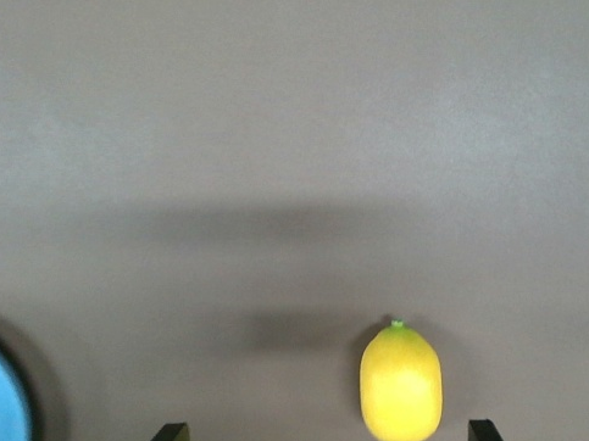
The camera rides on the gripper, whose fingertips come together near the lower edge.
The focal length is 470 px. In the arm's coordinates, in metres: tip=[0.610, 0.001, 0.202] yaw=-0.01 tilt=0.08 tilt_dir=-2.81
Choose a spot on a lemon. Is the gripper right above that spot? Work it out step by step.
Lemon: at (401, 385)
Going straight down, the gripper lands at: (364, 293)
Offset right in the picture ≈ 0.029 m
Offset up in the picture ≈ -0.052 m
Picture right, in the arm's axes = (cos(yaw), sin(yaw)) = (cos(-0.01), sin(-0.01)) = (1.000, -0.010)
Picture up, in the arm's axes = (-sin(yaw), cos(yaw)) = (0.010, 1.000)
Move = offset right * picture right + offset up * picture up = 0.029 * (1.000, -0.010) + (-0.052) * (0.010, 1.000) = (0.028, -0.052) m
New position = tip + move = (0.610, 0.001) + (0.028, -0.052) = (0.638, -0.051) m
Length of the move = sqrt(0.028^2 + (-0.052)^2) = 0.059 m
Lined up (within 0.02 m)? 0.059 >= 0.02, so no
